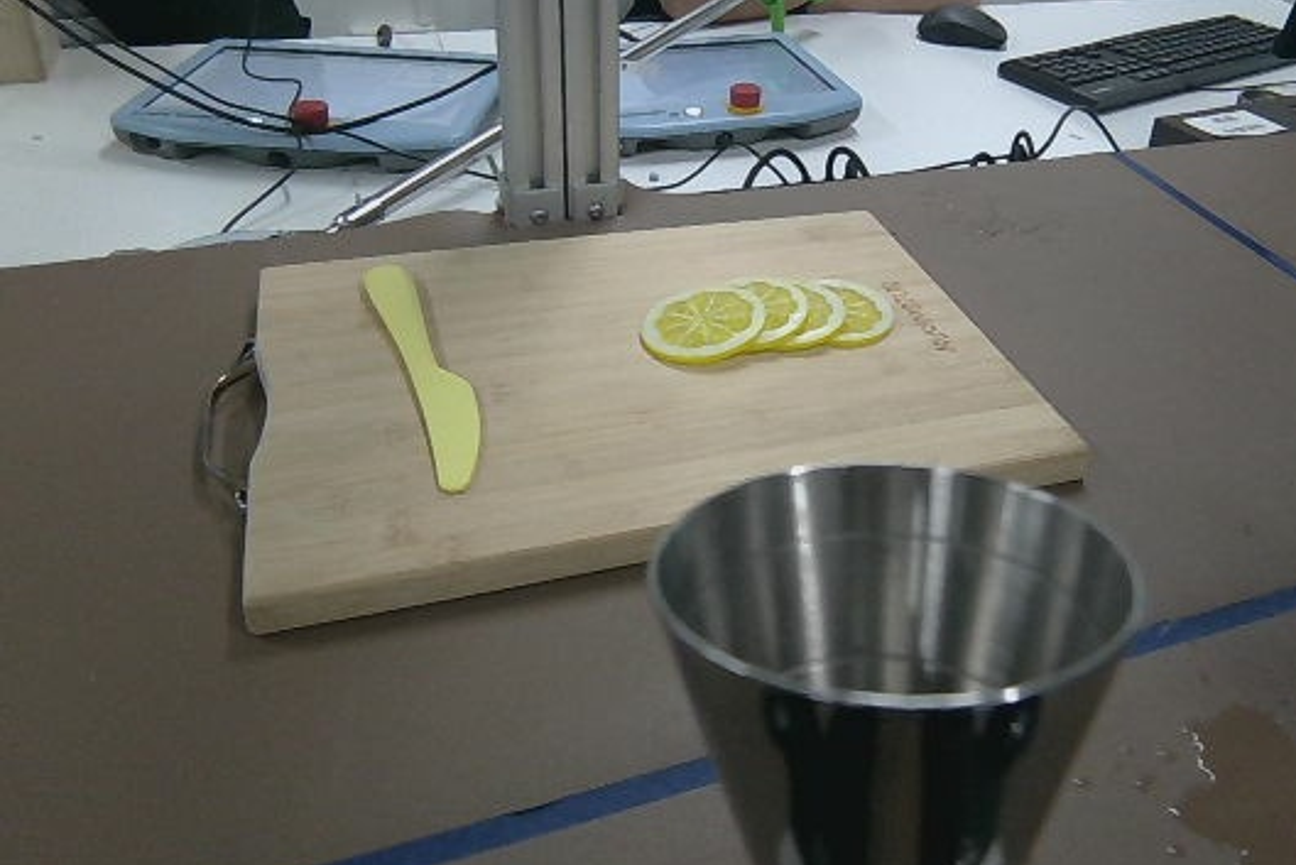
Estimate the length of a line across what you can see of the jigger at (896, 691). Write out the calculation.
Real size ≈ 4.3 cm
Edge pixels: (689, 691), (1101, 691)
Apparent size = 1101 − 689 = 412 px
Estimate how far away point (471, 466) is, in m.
0.44
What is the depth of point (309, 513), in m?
0.41
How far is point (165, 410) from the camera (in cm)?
48.7
